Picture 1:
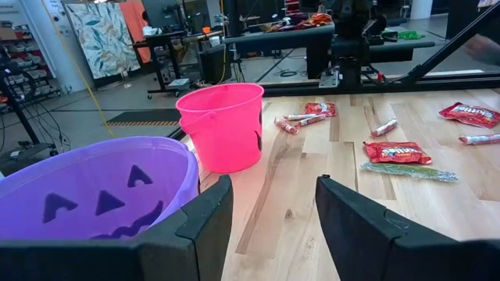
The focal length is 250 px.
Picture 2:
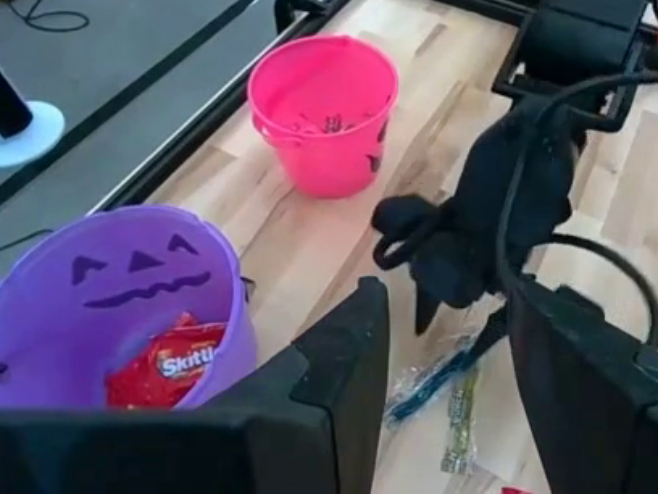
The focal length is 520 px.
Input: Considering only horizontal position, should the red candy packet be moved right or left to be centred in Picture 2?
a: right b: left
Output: a
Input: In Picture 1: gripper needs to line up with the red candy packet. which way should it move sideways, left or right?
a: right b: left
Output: a
